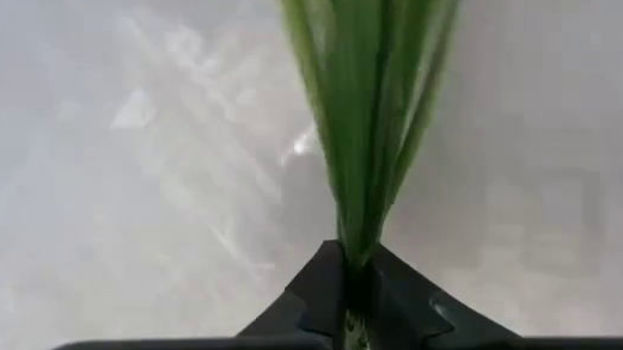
distance the surface at column 61, row 266 and the surface at column 438, row 249
Use millimetres. A rough figure will do.
Answer: about 162 millimeters
distance the surface at column 480, row 118 and the surface at column 340, row 270
Use millimetres. A rough figure will do.
Answer: about 69 millimeters
distance the surface at column 61, row 245 and the surface at column 261, row 274
Use millimetres. A rough figure will do.
Answer: about 95 millimeters
